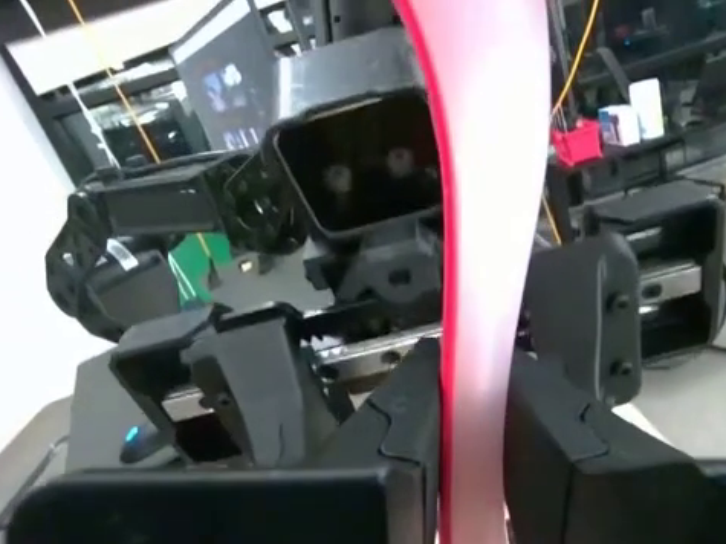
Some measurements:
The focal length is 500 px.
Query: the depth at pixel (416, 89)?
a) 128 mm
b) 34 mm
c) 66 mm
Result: a)
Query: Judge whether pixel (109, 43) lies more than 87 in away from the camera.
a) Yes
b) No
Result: a)
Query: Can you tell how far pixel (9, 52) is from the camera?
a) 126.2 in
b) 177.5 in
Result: a)
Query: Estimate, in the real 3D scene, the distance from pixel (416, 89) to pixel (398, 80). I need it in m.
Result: 0.006 m
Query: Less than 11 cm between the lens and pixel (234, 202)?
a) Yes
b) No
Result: b)
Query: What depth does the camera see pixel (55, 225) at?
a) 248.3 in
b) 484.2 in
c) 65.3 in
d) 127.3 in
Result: d)
